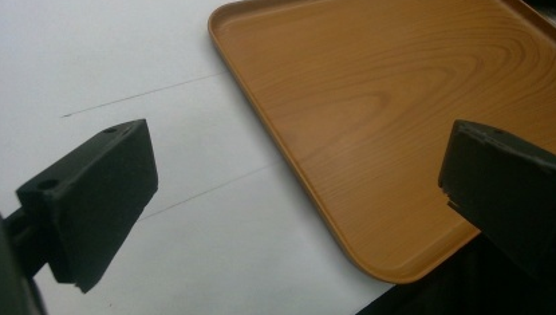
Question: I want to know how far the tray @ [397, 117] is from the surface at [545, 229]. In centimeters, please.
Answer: 19.1 centimeters

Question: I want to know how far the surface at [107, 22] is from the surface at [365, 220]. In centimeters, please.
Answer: 25.8 centimeters

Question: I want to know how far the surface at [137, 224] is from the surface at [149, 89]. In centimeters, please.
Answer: 10.2 centimeters

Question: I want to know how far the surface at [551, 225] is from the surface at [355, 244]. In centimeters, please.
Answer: 12.9 centimeters

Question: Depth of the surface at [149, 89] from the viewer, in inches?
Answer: 8.4 inches

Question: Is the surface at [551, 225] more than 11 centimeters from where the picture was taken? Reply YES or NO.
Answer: NO

